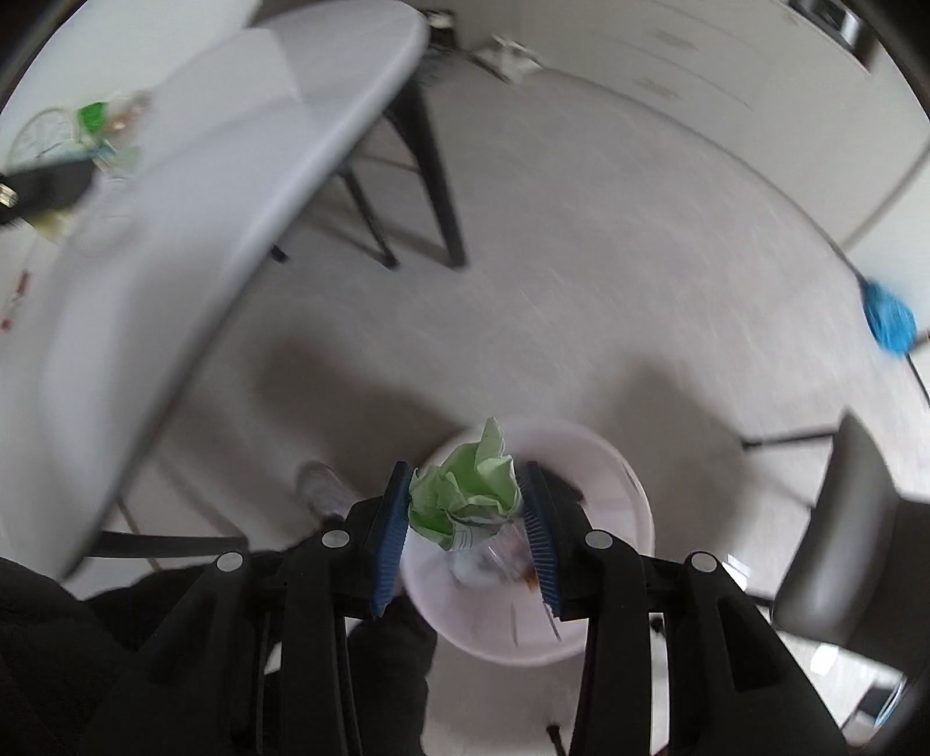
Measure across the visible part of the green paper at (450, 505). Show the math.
Real span: about 3.7 cm
Edges: (416, 531), (512, 461)
Span in the image = sqrt((512 - 416)^2 + (531 - 461)^2) = 119 px
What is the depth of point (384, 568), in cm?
7.6
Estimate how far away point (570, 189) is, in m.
1.053
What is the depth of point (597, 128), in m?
1.147
